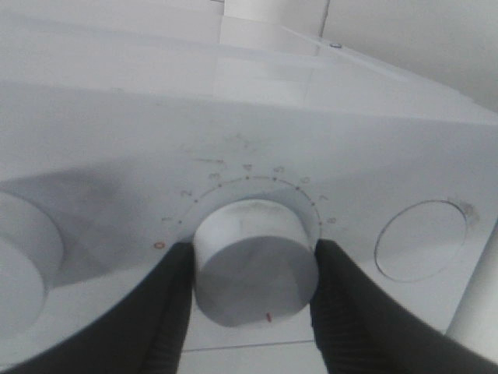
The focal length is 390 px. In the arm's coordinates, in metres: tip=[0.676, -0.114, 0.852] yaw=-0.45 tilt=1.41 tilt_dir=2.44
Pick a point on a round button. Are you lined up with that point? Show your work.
Round button: at (420, 241)
Going straight down, the gripper lands at: (384, 264)
Error right in the picture ≈ -0.001 m
Error up in the picture ≈ 0.006 m
Picture right, in the arm's axes = (cos(yaw), sin(yaw)) = (cos(-0.45), sin(-0.45)) = (0.900, -0.435)
Picture up, in the arm's axes = (-sin(yaw), cos(yaw)) = (0.435, 0.900)
Move = error right * picture right + error up * picture up = -0.001 * (0.900, -0.435) + 0.006 * (0.435, 0.900) = (0.002, 0.006) m
Target = tip + move = (0.676, -0.114) + (0.002, 0.006) = (0.678, -0.108) m
Distance to move = sqrt(0.002^2 + 0.006^2) = 0.006 m
Lined up (within 0.02 m)? 0.006 < 0.02, so yes
